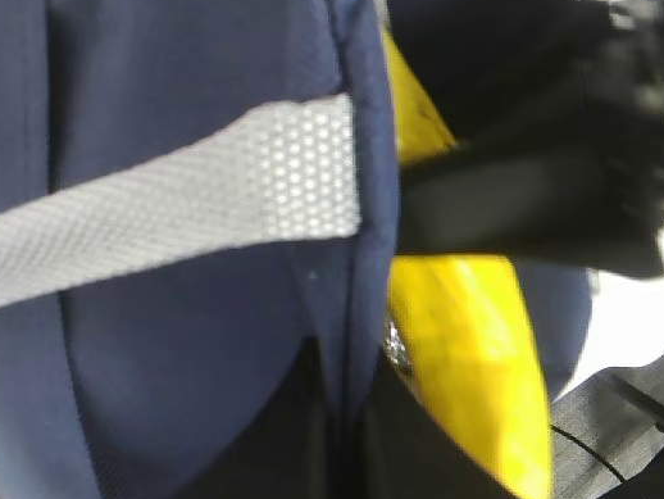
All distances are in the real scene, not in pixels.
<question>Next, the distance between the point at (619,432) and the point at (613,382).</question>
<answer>around 14.8 centimetres</answer>
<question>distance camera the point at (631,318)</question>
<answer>around 44.9 centimetres</answer>
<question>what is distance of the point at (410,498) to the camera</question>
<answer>around 6.8 centimetres</answer>
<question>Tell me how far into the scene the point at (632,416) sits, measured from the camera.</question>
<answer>around 156.3 centimetres</answer>
